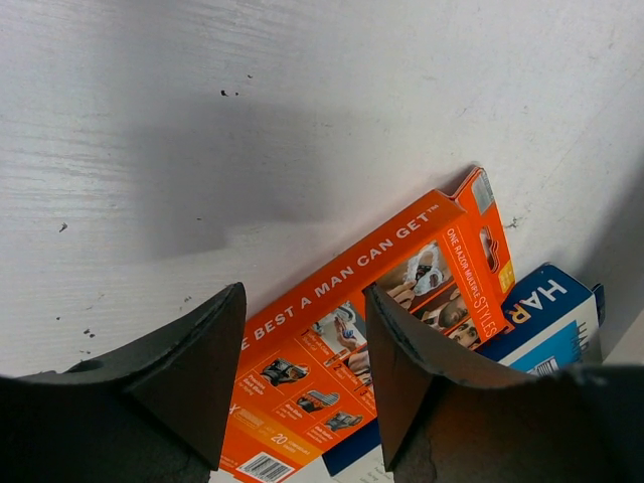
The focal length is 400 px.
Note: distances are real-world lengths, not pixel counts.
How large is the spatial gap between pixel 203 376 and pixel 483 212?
158 mm

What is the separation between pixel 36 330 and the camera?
0.160 metres

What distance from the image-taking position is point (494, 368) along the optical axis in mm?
73

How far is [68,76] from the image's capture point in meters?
0.120

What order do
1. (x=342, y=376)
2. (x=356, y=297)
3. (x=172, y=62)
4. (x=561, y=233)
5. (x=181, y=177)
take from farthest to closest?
(x=561, y=233) > (x=342, y=376) > (x=356, y=297) > (x=181, y=177) > (x=172, y=62)

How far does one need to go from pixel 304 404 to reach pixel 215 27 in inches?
6.75

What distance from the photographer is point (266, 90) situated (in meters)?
0.141

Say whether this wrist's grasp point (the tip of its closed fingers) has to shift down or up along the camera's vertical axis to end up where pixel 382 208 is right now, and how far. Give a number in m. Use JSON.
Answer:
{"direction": "up", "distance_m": 0.035}

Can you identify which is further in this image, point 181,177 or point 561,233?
point 561,233

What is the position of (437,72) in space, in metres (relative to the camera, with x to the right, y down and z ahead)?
(0.048, -0.071, 0.160)

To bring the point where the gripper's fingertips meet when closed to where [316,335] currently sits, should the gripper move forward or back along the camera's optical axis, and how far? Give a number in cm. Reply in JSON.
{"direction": "forward", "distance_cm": 3.1}

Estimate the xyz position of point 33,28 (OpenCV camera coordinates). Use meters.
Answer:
(-0.082, -0.062, 0.112)

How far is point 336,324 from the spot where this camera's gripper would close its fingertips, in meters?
0.038

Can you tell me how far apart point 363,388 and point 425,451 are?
150 mm

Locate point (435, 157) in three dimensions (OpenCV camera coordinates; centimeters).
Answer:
(5.3, -4.1, 18.2)

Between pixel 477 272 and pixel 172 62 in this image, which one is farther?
pixel 477 272

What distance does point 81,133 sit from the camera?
0.129 metres

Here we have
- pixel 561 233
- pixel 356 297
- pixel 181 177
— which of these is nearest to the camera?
pixel 181 177

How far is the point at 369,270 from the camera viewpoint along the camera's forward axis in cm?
17.7

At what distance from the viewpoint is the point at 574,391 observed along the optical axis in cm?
3.4

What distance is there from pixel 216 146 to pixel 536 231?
191 mm

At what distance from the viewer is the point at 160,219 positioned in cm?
15.3

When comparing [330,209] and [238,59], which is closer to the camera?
[238,59]

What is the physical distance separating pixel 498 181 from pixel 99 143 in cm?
18.1

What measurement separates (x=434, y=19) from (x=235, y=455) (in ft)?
0.729

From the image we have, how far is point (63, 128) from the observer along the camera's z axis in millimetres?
126

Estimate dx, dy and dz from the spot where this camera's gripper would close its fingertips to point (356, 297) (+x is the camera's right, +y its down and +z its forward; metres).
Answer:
(0.021, 0.006, 0.027)
